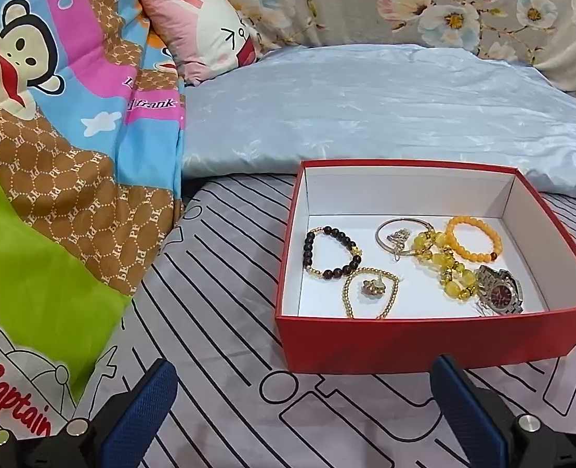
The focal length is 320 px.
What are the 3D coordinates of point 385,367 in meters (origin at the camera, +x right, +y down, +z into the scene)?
(0.063, 0.085, 0.186)

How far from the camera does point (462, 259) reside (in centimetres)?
26.3

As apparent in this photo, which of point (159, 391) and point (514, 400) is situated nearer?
point (159, 391)

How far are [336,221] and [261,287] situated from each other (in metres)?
0.11

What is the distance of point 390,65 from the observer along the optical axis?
2.570 ft

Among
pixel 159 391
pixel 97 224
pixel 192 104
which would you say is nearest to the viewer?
pixel 159 391

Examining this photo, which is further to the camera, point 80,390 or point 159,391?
point 80,390

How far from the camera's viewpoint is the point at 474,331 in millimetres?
152

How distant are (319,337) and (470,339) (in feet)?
0.30

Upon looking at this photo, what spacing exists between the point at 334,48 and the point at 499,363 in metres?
1.02

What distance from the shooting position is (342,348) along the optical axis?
17.4 centimetres

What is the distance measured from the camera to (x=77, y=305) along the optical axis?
0.26 metres

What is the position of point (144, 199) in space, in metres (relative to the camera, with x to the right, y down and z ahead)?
(-0.185, -0.047, 0.383)

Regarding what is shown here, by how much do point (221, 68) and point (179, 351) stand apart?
0.81 meters

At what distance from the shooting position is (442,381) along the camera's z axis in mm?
92

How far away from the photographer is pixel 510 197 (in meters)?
0.28

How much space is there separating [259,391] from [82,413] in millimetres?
146

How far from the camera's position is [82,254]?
30.6cm

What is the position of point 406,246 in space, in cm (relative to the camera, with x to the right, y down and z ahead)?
(11.0, 1.0, 28.5)

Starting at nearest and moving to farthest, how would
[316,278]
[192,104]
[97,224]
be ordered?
1. [316,278]
2. [97,224]
3. [192,104]

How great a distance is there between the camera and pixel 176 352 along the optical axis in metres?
0.22

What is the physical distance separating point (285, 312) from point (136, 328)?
0.14 meters

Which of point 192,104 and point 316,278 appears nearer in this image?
point 316,278
